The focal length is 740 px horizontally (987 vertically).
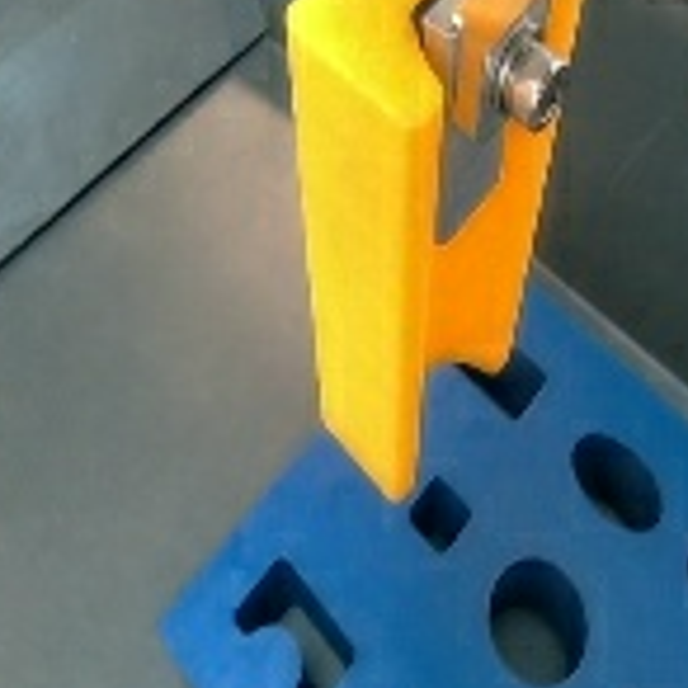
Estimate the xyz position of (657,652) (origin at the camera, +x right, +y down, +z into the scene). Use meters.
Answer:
(0.134, 0.099, 0.313)

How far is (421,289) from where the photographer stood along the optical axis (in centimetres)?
13.7

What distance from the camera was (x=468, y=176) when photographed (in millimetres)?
131

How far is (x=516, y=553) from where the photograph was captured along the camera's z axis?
33.6 centimetres

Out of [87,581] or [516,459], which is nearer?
[516,459]

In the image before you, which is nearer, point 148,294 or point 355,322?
point 355,322

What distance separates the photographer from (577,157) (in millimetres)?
418

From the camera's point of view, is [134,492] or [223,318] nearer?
[134,492]

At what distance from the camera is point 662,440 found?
35.5 centimetres

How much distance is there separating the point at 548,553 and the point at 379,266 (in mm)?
233

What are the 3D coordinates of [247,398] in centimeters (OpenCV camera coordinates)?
(-5.7, 2.4, 43.9)

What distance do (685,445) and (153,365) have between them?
0.986 feet

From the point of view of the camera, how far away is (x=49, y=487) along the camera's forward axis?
16.64 inches

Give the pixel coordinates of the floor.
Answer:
[25,497]

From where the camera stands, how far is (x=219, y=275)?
47.9 centimetres

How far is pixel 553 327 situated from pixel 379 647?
15.5cm

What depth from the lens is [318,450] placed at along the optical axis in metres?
0.365

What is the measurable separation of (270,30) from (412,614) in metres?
0.375
